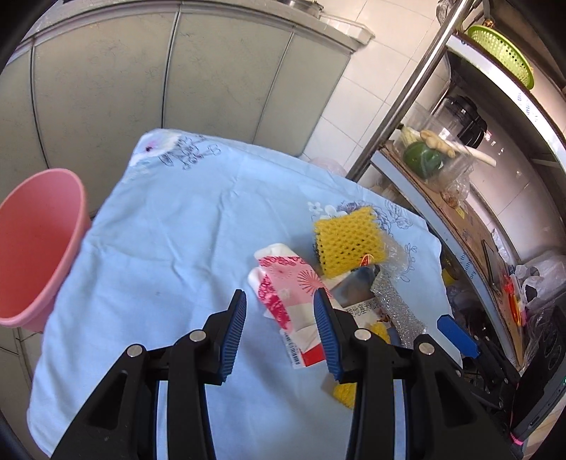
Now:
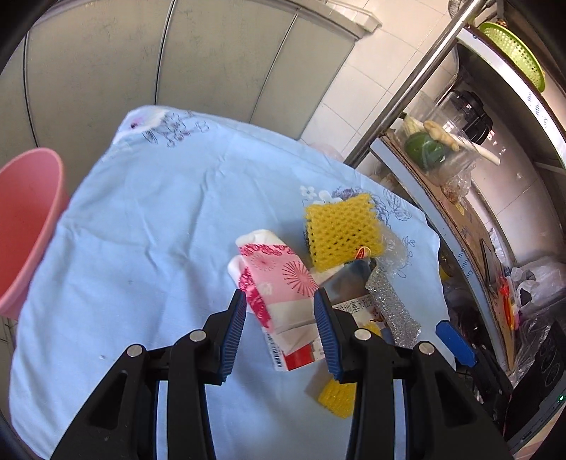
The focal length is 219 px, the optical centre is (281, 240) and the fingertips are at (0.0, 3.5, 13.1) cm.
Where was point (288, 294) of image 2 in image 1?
[303, 298]
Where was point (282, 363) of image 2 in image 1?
[299, 360]
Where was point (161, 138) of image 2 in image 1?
[177, 161]
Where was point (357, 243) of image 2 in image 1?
[362, 251]
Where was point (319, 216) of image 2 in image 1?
[327, 229]
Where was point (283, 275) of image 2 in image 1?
[298, 282]
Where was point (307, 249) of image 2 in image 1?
[317, 259]
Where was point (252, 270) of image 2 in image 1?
[271, 279]
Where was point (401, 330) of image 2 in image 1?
[406, 329]
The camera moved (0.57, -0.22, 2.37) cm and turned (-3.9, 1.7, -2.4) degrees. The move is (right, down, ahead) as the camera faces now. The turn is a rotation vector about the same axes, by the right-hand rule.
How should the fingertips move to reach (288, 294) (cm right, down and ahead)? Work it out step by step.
Same point in image 1: (303, 298)
Lens distortion: small
Corrected for the turn = (303, 298) rotated by (3.9, -1.7, 2.4) degrees = (294, 283)
Shift in y = 283 - 294 = -11 px
Pixels from centre = 283 - 240 = 43 px
Depth = (focal length * move down - pixels from centre * move ahead) / shift = (219 * (-0.22) - 43 * 2.37) / (-11) = (-48.18 - 101.91) / (-11) = -150.09 / (-11) = 13.6 cm
Right of the camera ≈ 0.5 cm
Down from the camera ≈ 3.5 cm
Offset = (right, down, depth) - fingertips = (0.5, 3.5, 13.6) - (0.0, 3.5, 13.1) = (0.5, 0.0, 0.5) cm
Between the fingers? maybe
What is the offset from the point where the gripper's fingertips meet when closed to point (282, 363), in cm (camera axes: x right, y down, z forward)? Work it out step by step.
Same point in image 1: (299, 360)
Lens distortion: noticeable, but triangulation still works here
Corrected for the turn = (299, 360) rotated by (3.9, -1.7, 2.4) degrees = (287, 342)
Shift in y = 342 - 363 = -21 px
Pixels from centre = 342 - 240 = 102 px
Depth = (focal length * move down - pixels from centre * move ahead) / shift = (219 * (-0.22) - 102 * 2.37) / (-21) = (-48.18 - 241.74) / (-21) = -289.92 / (-21) = 13.8 cm
Right of the camera ≈ 0.0 cm
Down from the camera ≈ 8.7 cm
Offset = (right, down, depth) - fingertips = (0.0, 8.7, 13.8) - (0.0, 3.5, 13.1) = (0.0, 5.2, 0.7) cm
Between the fingers? no
